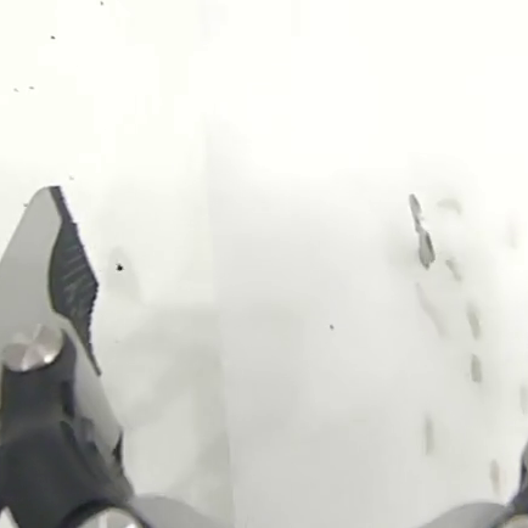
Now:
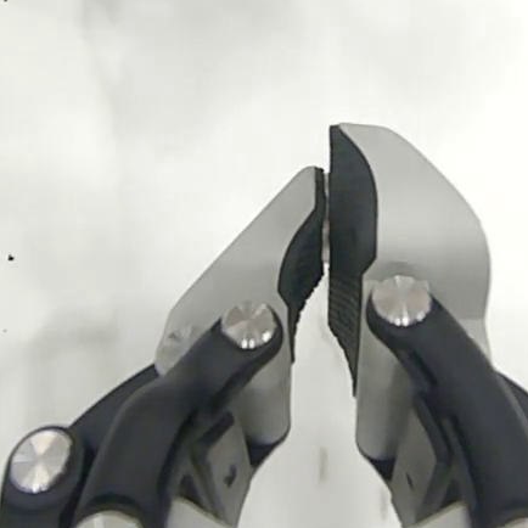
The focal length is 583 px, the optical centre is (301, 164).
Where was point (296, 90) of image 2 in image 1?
[398, 80]
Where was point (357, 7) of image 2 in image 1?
out of view
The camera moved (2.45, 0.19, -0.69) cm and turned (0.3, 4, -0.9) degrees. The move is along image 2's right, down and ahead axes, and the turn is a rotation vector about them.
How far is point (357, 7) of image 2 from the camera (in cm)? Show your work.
Match in image 1: out of view, so can't triangulate
Estimated depth ≈ 22.0 cm
